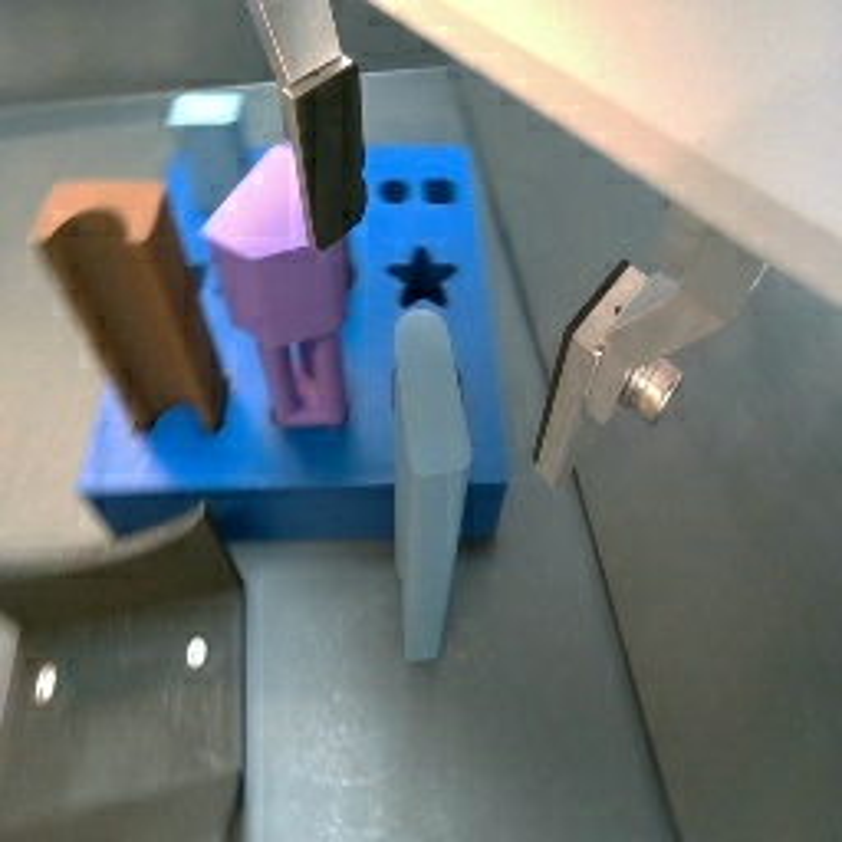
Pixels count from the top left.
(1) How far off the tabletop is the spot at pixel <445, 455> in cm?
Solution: around 15 cm
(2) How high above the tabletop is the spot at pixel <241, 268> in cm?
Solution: around 15 cm
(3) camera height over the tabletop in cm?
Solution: around 29 cm
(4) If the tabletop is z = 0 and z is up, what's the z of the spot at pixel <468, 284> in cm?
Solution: around 5 cm
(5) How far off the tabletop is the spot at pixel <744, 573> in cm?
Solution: around 6 cm
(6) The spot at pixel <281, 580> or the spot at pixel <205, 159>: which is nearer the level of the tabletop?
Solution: the spot at pixel <281, 580>
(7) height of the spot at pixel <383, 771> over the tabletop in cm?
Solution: around 0 cm
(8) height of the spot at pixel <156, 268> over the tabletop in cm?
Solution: around 14 cm
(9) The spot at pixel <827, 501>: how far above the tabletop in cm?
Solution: around 9 cm
